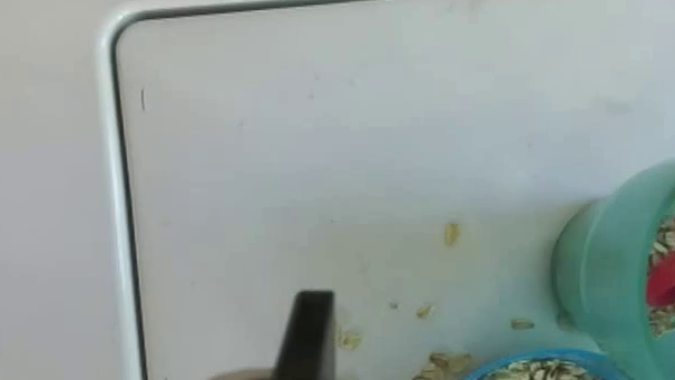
Q: Determine whether the spot at (32, 15) is located at a distance greater than 80 cm from the camera. Return a boolean.
A: false
Q: The spot at (375, 292) to the spot at (32, 15), how far (cm)? Number only.
A: 18.8
Q: Is the spot at (599, 315) more than 10 cm from where the picture was taken? Return a boolean.
A: true
